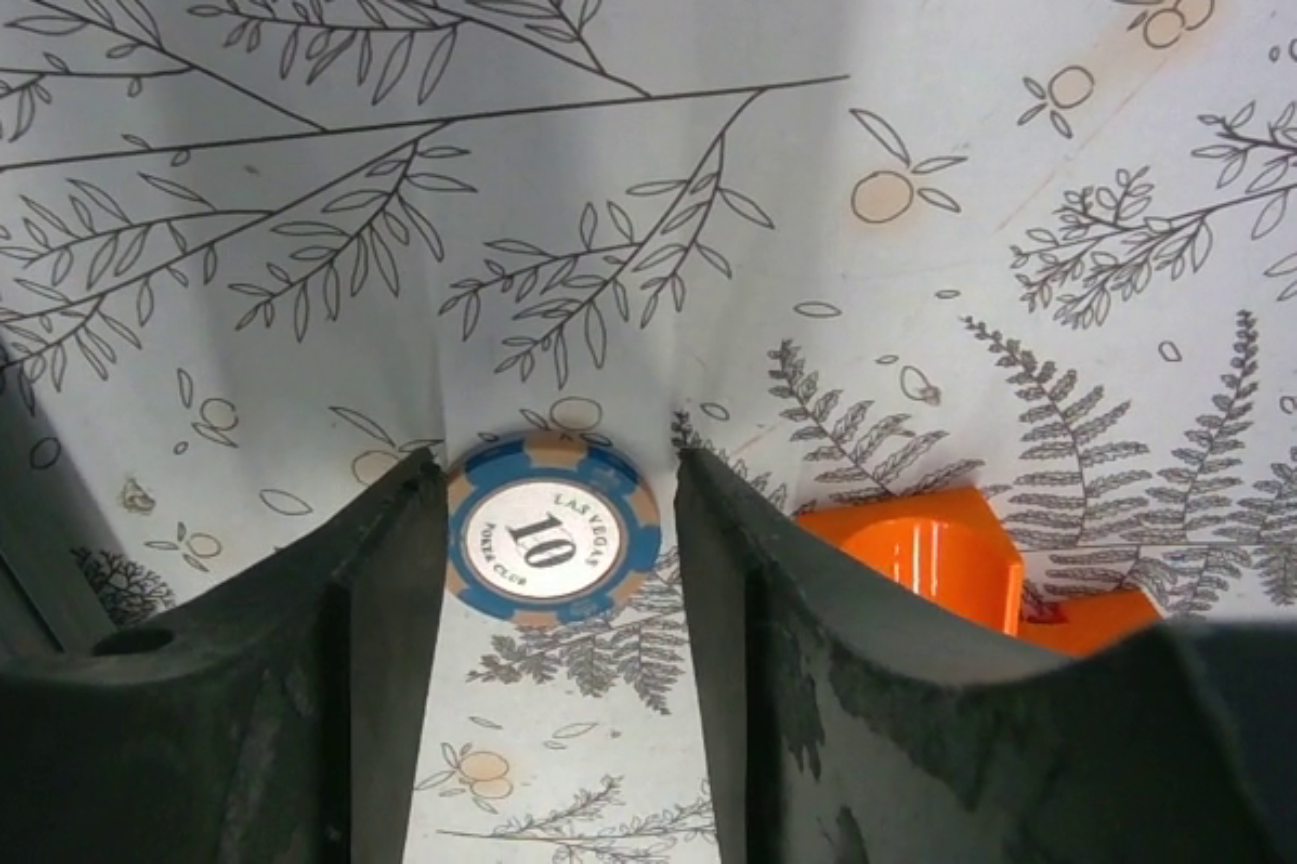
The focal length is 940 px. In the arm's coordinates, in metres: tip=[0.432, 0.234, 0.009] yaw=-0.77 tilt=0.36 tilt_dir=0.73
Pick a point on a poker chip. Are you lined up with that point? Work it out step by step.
Poker chip: pixel (553, 507)
Spot straight below the gripper: (560, 459)
Gap right in the picture ~ -0.002 m
Gap up in the picture ~ -0.010 m
Picture right, in the arm's axes = (cos(yaw), sin(yaw)) = (cos(-0.77), sin(-0.77)) = (0.718, -0.696)
Picture up, in the arm's axes = (-sin(yaw), cos(yaw)) = (0.696, 0.718)
Move = gap right * picture right + gap up * picture up = -0.002 * (0.718, -0.696) + (-0.010) * (0.696, 0.718) = (-0.008, -0.006) m
New position = tip + move = (0.432, 0.234) + (-0.008, -0.006) = (0.424, 0.228) m
Length of the move = sqrt((-0.008)**2 + (-0.006)**2) = 0.010 m
Lined up (within 0.02 m)? 0.010 < 0.02, so yes
